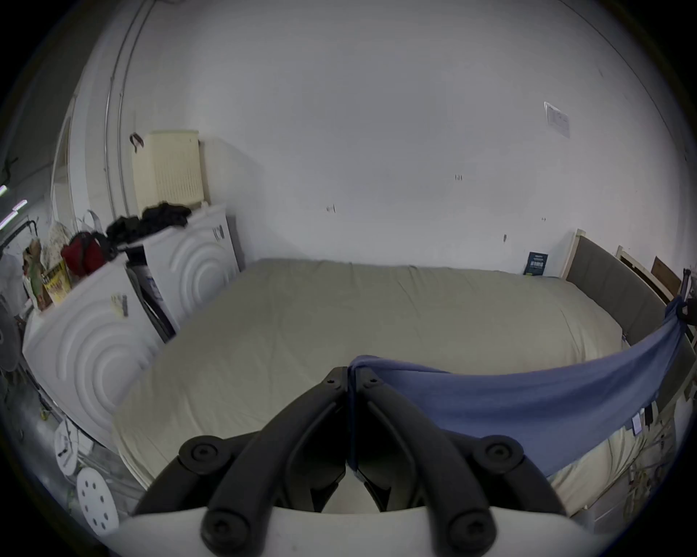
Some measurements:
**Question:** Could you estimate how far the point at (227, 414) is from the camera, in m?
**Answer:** 0.376 m.

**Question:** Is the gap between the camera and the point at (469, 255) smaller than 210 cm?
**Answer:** Yep.

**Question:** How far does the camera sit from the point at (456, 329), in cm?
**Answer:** 62.2 cm.

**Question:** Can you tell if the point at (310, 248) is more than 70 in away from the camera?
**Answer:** Nope.

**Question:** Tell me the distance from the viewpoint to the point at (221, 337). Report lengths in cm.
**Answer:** 59.7 cm.

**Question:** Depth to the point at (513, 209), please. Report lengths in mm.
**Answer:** 859 mm.

